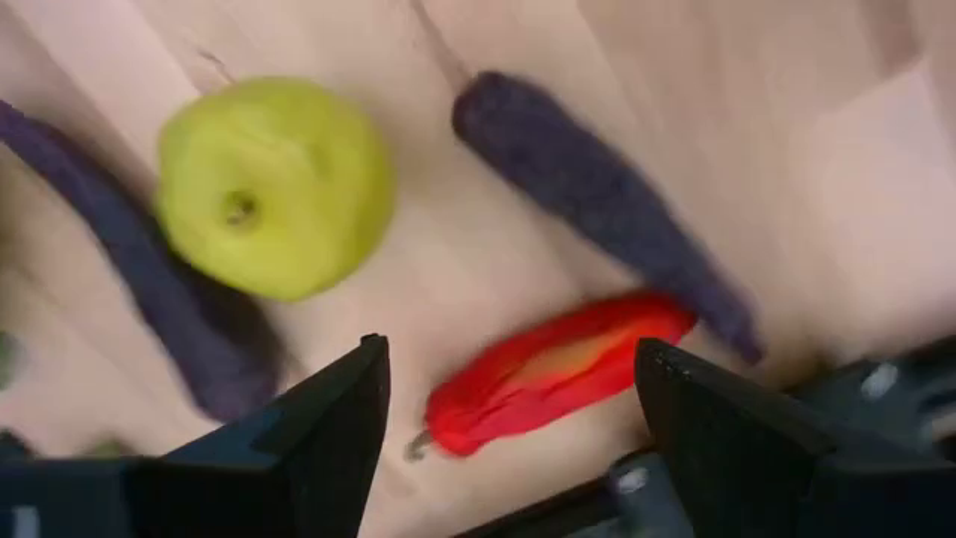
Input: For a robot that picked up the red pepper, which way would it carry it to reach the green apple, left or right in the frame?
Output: Left.
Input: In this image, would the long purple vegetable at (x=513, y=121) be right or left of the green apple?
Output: Right.
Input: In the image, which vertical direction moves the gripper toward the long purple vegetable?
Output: Up.
